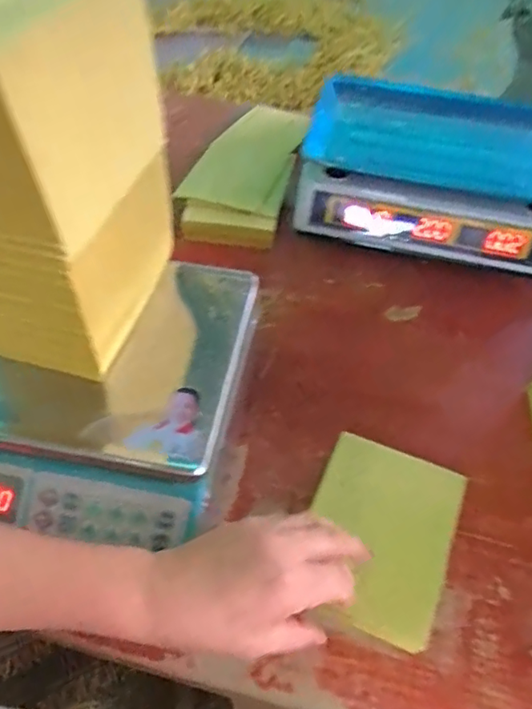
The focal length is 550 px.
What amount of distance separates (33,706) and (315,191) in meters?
0.85

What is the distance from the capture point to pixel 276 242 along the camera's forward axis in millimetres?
719

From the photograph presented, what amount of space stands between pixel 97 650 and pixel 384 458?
0.915 feet

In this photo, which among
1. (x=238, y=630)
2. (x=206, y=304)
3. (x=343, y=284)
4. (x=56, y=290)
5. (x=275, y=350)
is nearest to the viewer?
(x=238, y=630)

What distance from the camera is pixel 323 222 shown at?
704mm

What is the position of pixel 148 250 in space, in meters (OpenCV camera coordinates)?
(-0.100, -0.086, 0.467)

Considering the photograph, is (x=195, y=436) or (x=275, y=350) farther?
(x=275, y=350)

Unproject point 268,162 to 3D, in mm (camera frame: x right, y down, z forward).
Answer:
(1, -271, 826)

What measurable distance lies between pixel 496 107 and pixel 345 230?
267 millimetres

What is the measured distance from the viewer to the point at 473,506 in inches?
19.05

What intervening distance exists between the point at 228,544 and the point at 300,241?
0.48 m

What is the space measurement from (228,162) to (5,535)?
2.086 feet

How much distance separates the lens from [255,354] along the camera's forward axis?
0.59m

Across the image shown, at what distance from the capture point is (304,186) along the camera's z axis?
0.72m

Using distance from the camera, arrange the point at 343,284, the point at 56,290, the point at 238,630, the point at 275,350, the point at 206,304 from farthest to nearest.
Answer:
the point at 343,284, the point at 275,350, the point at 206,304, the point at 56,290, the point at 238,630

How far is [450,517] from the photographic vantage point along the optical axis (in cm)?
43.9

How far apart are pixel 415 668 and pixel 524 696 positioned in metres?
0.08

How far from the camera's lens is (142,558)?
12.42 inches

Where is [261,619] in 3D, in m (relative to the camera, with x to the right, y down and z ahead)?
(-0.003, 0.152, 0.298)

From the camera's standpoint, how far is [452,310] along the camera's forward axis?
2.195 ft

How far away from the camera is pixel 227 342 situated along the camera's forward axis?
470 mm

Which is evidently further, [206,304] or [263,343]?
[263,343]

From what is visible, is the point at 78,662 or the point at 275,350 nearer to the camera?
the point at 275,350
